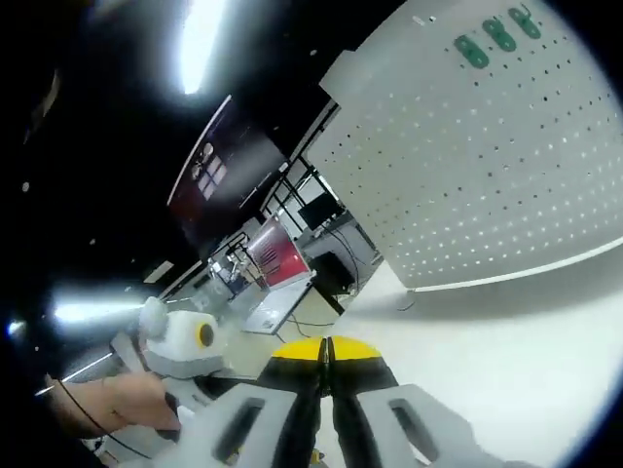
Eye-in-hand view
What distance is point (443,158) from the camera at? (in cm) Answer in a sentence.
The depth of point (443,158) is 22.5cm.
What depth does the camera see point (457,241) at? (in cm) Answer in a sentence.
The range from the camera to point (457,241) is 28.1cm.
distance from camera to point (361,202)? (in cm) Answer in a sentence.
Point (361,202) has a depth from the camera of 37.4cm.
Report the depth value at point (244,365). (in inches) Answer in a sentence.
Measured from the camera, point (244,365) is 96.4in away.
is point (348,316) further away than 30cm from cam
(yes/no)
Yes.
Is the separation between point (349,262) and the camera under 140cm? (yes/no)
No.
